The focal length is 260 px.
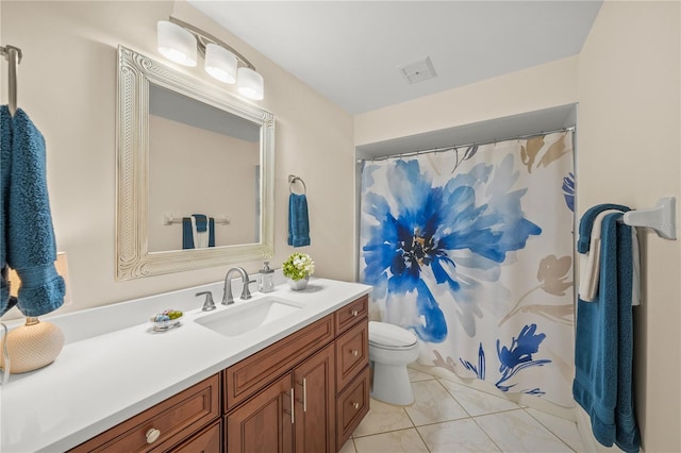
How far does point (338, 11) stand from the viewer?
4.17 ft

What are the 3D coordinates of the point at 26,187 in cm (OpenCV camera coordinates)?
(-77, -10, 63)

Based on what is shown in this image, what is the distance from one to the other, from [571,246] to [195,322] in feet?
7.13

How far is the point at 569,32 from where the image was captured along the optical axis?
1.39 metres

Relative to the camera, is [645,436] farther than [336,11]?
No

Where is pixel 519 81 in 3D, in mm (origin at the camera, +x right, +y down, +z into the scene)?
(1218, -987, 1746)

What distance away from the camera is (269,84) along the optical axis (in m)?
1.64

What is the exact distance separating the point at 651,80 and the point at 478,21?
2.75ft

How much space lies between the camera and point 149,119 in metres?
1.10

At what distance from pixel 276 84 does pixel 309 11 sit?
509 mm

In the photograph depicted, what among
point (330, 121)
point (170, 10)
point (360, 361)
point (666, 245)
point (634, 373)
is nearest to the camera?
point (666, 245)

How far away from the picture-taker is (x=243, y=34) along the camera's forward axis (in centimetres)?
143

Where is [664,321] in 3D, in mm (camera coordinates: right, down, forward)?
(925, 272, 734)

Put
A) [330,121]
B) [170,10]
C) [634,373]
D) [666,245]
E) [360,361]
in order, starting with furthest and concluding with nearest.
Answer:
[330,121] > [360,361] > [170,10] > [634,373] > [666,245]

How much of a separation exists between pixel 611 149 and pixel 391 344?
157cm

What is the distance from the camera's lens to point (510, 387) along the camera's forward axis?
1820 mm

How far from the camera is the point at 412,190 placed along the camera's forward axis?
85.9 inches

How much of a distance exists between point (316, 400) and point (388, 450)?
68 cm

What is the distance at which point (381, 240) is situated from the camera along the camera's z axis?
7.63 feet

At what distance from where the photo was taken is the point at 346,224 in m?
2.35

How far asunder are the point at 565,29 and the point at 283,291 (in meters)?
2.11

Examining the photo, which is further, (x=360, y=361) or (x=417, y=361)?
(x=417, y=361)

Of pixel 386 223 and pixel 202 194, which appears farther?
pixel 386 223
